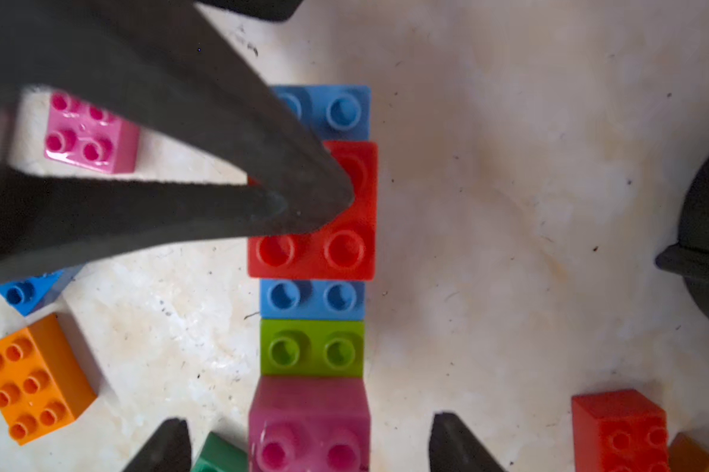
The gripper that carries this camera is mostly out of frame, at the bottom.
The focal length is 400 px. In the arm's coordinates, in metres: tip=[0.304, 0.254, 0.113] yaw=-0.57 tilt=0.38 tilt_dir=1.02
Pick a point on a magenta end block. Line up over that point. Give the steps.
Magenta end block: pixel (310, 461)
Spot straight below the gripper: (305, 445)
Error right in the picture ≈ 0.000 m
Error up in the picture ≈ -0.004 m
Picture right, in the arm's axes = (cos(yaw), sin(yaw)) = (cos(-0.57), sin(-0.57)) = (0.842, -0.540)
Picture up, in the arm's axes = (-sin(yaw), cos(yaw)) = (0.540, 0.842)
Move = error right × picture right + error up × picture up = 0.000 × (0.842, -0.540) + (-0.004) × (0.540, 0.842) = (-0.002, -0.003) m
New position = tip + move = (0.304, 0.254) + (-0.002, -0.003) = (0.302, 0.251) m
Length of the move = √((-0.002)² + (-0.003)²) = 0.004 m
Lined up to begin with (within 0.02 m)? 0.004 < 0.02, so yes
